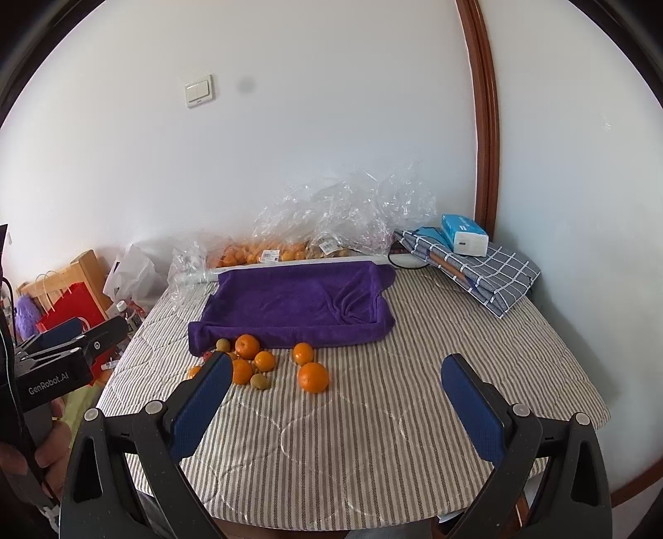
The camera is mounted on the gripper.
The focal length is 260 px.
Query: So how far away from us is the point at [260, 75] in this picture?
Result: 49.0 cm.
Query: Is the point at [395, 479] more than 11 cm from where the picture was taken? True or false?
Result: True.
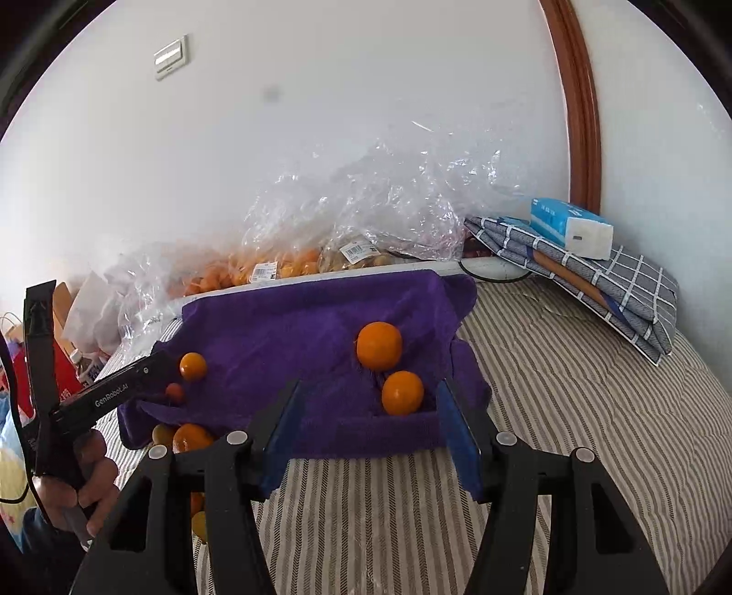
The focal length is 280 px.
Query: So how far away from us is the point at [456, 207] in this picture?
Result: 32.6 cm.
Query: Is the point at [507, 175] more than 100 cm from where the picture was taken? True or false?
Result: False.
